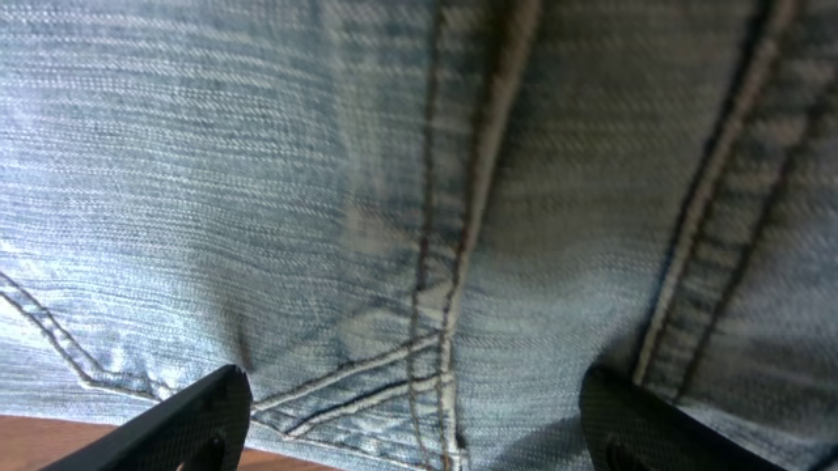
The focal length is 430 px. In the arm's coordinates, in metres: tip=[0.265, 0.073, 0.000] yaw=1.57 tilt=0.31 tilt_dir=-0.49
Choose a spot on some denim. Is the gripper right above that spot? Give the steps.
Denim: pixel (420, 203)
Where the gripper would land: (417, 372)
Offset right in the picture ≈ 0.000 m
Offset up in the picture ≈ 0.045 m
Picture right, in the arm's axes = (cos(yaw), sin(yaw)) = (cos(1.57), sin(1.57)) = (0.001, 1.000)
Picture up, in the arm's axes = (-sin(yaw), cos(yaw)) = (-1.000, 0.001)
Move = offset right * picture right + offset up * picture up = 0.000 * (0.001, 1.000) + 0.045 * (-1.000, 0.001) = (-0.045, 0.000) m
Goal = tip + move = (0.265, 0.073) + (-0.045, 0.000) = (0.220, 0.073) m
Length of the move = sqrt((-0.045)^2 + 0.000^2) = 0.045 m
Lined up (within 0.02 m)? 0.045 >= 0.02, so no
